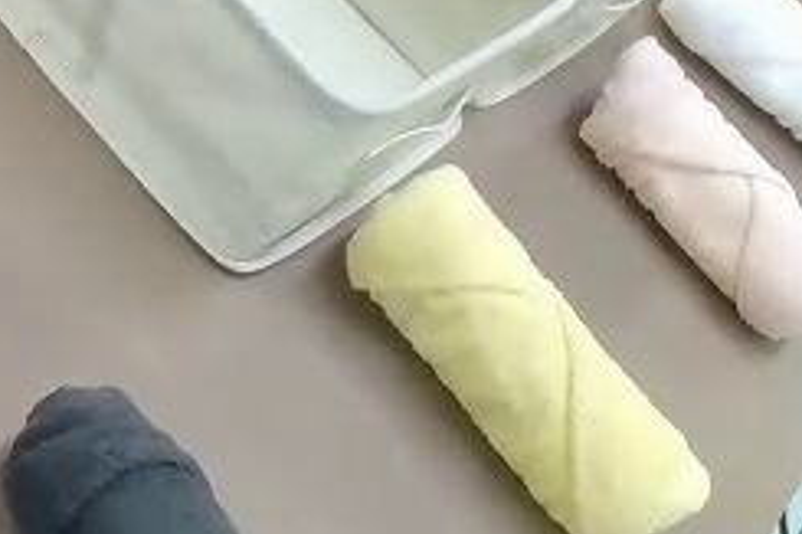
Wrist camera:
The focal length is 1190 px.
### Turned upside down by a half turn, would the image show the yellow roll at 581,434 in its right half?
No

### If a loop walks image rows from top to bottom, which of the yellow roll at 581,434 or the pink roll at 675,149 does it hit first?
The pink roll

